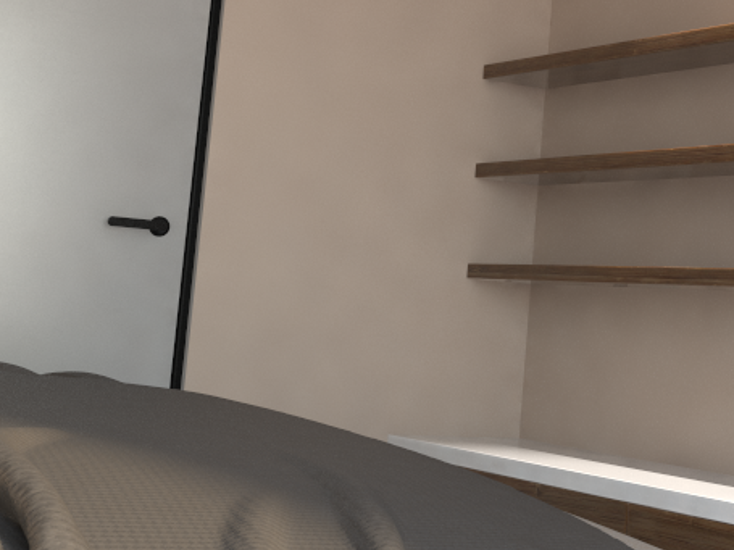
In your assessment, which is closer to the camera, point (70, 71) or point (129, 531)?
point (129, 531)

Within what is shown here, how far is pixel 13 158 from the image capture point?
13.7ft

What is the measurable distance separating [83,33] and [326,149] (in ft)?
2.58

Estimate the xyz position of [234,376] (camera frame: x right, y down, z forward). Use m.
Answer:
(-0.38, 0.29, 4.34)

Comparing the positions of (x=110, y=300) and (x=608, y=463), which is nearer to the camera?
(x=608, y=463)

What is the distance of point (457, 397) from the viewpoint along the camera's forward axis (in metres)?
4.60

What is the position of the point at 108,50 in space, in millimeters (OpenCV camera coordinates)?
(-745, -658, 4261)

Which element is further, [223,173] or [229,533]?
[223,173]

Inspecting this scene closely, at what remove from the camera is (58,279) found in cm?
422

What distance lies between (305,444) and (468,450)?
108 inches

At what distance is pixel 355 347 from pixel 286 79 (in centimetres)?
85

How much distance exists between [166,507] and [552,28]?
3.85m

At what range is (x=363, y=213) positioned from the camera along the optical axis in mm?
4480

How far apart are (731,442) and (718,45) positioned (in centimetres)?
109

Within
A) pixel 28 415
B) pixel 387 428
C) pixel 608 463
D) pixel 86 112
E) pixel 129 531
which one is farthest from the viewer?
pixel 387 428

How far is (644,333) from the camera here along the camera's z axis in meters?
4.19

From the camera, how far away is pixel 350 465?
51.6 inches

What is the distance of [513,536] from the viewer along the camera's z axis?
3.60ft

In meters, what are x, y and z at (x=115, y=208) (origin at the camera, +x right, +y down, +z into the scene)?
(-0.72, -0.20, 4.27)

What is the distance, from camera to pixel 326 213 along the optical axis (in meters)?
4.44

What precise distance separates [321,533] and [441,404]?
140 inches

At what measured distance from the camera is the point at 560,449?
14.3 ft

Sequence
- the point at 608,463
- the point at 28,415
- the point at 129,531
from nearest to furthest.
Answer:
the point at 129,531 → the point at 28,415 → the point at 608,463
